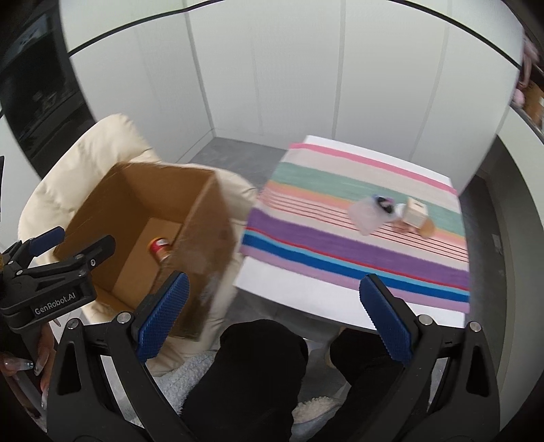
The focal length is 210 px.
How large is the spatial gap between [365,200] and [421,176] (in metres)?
0.26

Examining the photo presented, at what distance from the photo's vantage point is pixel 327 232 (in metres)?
0.45

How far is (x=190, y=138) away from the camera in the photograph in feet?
4.17

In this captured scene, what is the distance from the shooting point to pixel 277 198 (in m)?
0.51

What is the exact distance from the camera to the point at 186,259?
280 mm

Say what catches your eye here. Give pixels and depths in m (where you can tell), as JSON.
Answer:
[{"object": "small cream carton", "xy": [415, 211], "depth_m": 0.387}, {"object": "white table", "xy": [289, 292], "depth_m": 0.378}, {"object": "striped cloth", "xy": [357, 251], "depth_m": 0.414}, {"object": "clear plastic bag", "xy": [367, 214]}]

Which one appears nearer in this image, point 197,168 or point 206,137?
point 197,168

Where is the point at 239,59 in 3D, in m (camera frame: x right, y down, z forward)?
(-0.185, -0.858, 0.916)

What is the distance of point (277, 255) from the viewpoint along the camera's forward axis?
42.3cm

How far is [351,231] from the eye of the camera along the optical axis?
444 millimetres

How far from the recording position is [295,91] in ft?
3.18

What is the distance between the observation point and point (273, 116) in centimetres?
115.8

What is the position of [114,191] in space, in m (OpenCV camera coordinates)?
(-0.381, -0.056, 0.393)

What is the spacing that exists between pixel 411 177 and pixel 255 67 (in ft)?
3.11

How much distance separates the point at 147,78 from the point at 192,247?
1.04m

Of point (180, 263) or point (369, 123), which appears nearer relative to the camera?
point (180, 263)

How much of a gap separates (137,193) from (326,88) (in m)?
0.94

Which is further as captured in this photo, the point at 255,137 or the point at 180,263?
the point at 255,137
